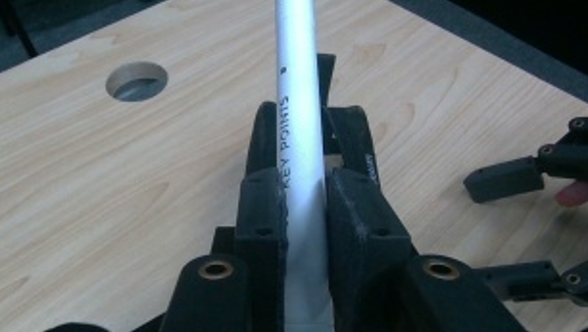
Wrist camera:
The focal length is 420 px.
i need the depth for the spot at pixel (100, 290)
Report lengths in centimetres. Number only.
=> 22.3
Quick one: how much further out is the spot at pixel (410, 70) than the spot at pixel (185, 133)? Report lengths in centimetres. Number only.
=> 6.0
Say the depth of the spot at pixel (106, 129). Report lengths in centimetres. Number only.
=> 30.0
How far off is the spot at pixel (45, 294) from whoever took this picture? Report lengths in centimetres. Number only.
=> 21.9
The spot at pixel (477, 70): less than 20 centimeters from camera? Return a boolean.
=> false
